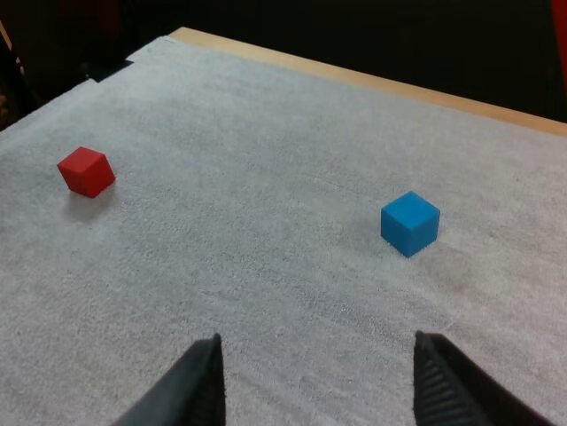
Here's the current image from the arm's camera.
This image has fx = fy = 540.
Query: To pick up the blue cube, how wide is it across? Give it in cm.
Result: 5.6 cm
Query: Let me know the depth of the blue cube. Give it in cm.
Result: 51.1 cm
